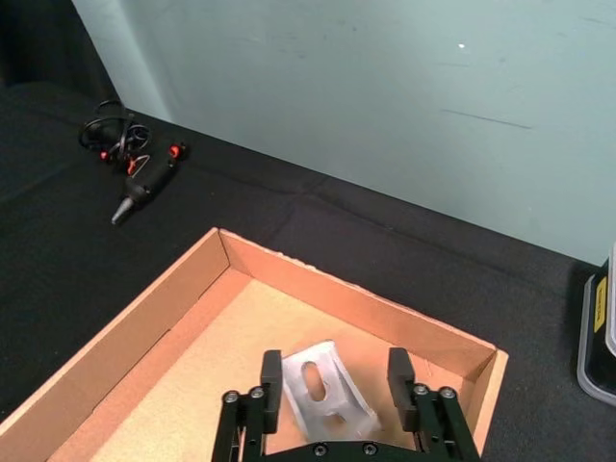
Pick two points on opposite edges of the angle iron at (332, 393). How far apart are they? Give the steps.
Actual size ≈ 3.6 cm
Edge pixels: (293, 414), (354, 383)
Size in pixels = √((354 − 293)² + (414 − 383)²) = 68 px
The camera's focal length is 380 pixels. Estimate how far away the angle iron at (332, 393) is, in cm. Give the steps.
Distance = focal length × actual size / size in pixels = 380 × 3.6 / 68 = 20.1 cm
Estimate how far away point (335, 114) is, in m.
0.674
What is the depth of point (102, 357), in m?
0.220
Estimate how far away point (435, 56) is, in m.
0.511
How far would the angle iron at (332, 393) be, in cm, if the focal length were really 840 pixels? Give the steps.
Distance = focal length × actual size / size in pixels = 840 × 3.6 / 68 = 44.5 cm
